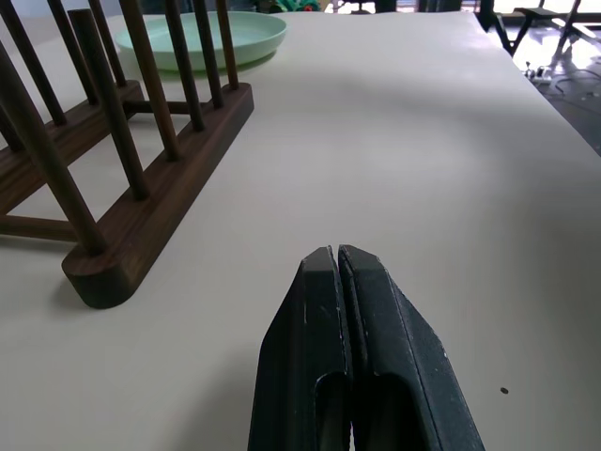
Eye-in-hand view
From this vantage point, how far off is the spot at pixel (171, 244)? ~18.1 cm.
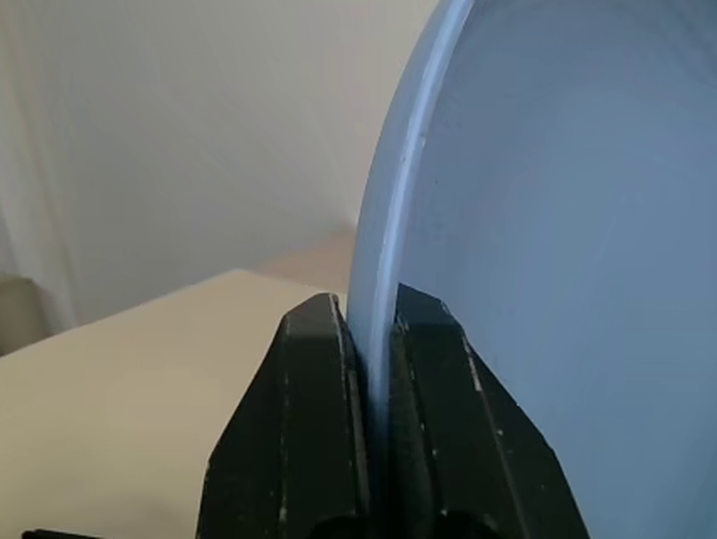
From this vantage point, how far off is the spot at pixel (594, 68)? ~14.5 cm.
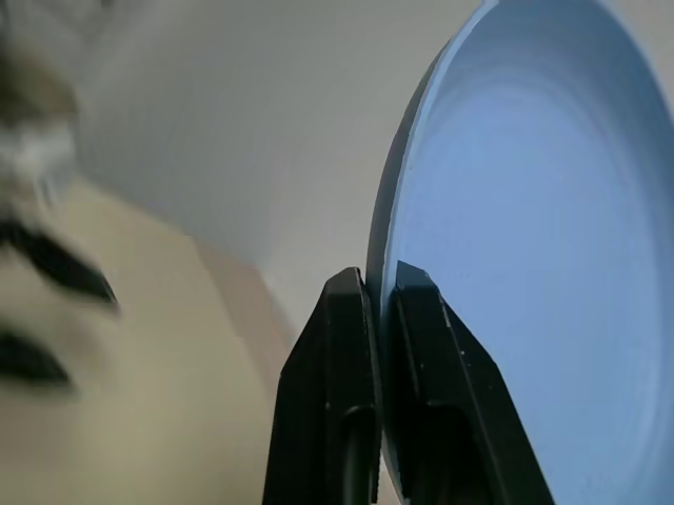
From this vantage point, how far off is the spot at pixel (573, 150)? ~16.0 cm.
